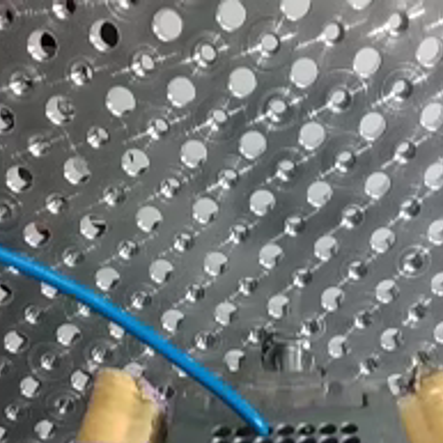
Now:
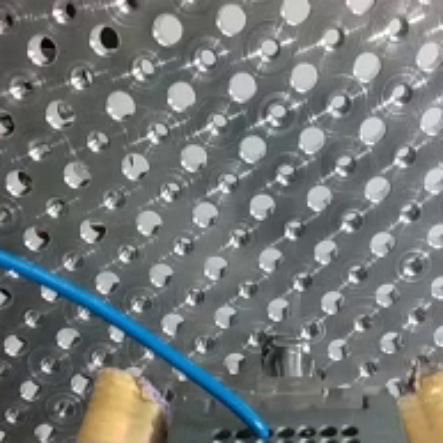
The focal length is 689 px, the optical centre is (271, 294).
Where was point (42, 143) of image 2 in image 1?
[42, 139]
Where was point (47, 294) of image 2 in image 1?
[46, 291]
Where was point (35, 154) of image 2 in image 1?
[35, 150]
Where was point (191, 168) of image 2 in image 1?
[191, 164]
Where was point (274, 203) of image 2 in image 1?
[274, 198]
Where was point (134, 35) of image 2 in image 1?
[134, 30]
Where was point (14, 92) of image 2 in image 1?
[14, 88]
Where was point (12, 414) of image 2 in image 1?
[12, 410]
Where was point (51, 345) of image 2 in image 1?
[51, 341]
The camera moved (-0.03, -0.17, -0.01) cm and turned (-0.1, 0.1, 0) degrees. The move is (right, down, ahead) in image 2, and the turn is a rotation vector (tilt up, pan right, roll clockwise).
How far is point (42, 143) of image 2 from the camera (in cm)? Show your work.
In image 1: (42, 139)
Lens distortion: small
With the camera's turn undone = (42, 139) rotated by (0.1, -0.1, 0) degrees = (41, 138)
Parallax in y = 138 - 143 = -5 px, too small to triangulate
Depth ≈ 22.8 cm
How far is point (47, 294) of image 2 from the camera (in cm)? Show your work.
In image 1: (46, 291)
Lens distortion: small
With the camera's turn undone = (46, 291) rotated by (0.1, -0.1, 0) degrees = (45, 290)
Parallax in y = 290 - 294 = -4 px, too small to triangulate
Depth ≈ 25.1 cm
